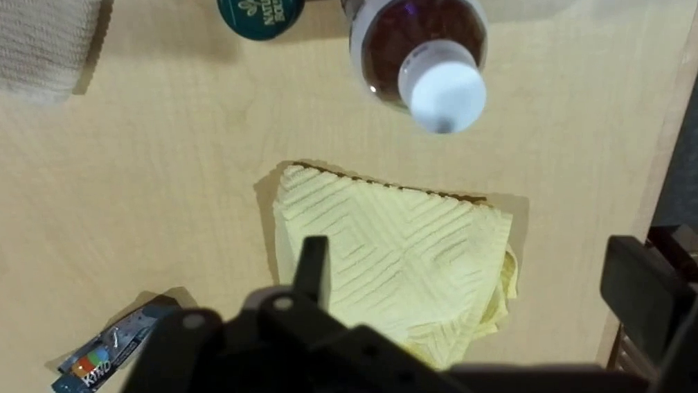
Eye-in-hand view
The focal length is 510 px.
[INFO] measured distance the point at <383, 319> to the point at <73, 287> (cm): 30.1
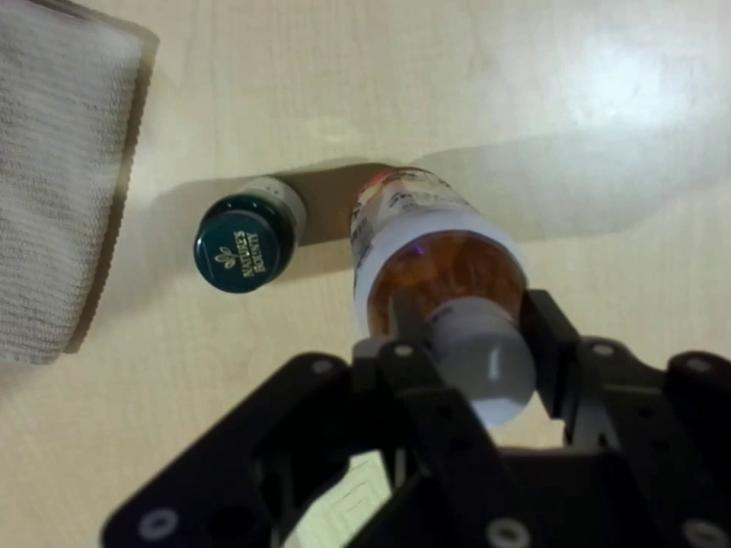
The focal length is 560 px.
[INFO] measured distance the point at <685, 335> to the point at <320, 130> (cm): 29.5
